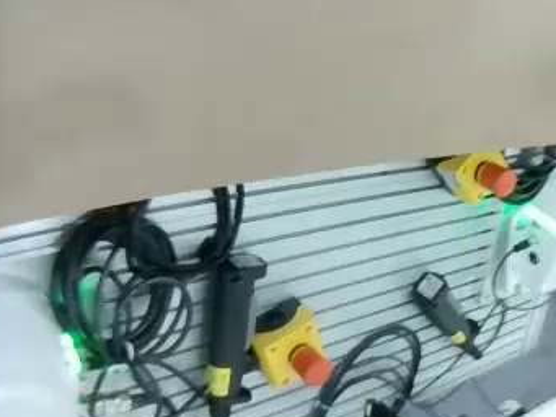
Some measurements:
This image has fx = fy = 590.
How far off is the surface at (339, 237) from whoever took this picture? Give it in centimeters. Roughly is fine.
From the viewpoint of this photo, the surface at (339, 237) is 73 cm away.
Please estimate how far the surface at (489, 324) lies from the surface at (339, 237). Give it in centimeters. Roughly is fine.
The segment joining the surface at (489, 324) and the surface at (339, 237) has a length of 42 cm.
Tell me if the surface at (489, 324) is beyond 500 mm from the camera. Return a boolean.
true
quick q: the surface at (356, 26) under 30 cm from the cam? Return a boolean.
false
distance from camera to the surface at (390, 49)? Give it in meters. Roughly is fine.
From the viewpoint of this photo, the surface at (390, 49) is 0.48 m away.
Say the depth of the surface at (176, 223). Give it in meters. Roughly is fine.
Measured from the camera, the surface at (176, 223) is 0.61 m away.
